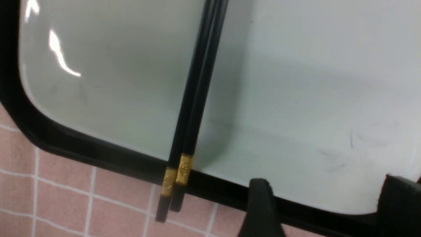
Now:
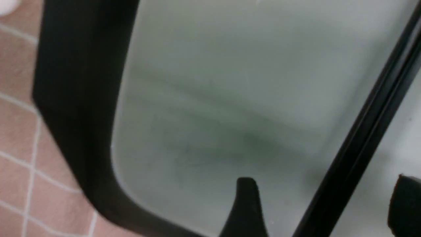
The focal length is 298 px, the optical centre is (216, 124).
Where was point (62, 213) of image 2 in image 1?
[12, 150]
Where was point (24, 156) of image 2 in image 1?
out of view
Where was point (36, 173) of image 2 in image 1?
out of view
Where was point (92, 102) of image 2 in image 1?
[14, 41]
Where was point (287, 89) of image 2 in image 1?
[153, 11]
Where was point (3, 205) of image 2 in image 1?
out of view
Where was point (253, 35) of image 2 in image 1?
out of view
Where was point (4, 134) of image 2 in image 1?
out of view
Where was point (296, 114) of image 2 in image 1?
[164, 31]
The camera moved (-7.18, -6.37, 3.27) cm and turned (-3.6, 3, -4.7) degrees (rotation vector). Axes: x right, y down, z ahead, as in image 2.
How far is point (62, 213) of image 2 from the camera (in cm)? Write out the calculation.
Same point in image 1: (12, 150)
Lens distortion: small
Corrected for the turn = (12, 150) rotated by (3.6, -3, 4.7) degrees = (-12, 114)
Shift in y = 114 − 213 = -99 px
Pixels from centre = 114 − 124 = -10 px
Depth = (focal length × move down − pixels from centre × move ahead) / shift = (298 × (-6.37) − (-10) × 3.27) / (-99) = (-1898.26 − (-32.7)) / (-99) = -1865.56 / (-99) = 18.8 cm
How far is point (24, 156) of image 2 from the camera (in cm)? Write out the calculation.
Same point in image 1: out of view, so can't triangulate
Depth ≈ 17.8 cm
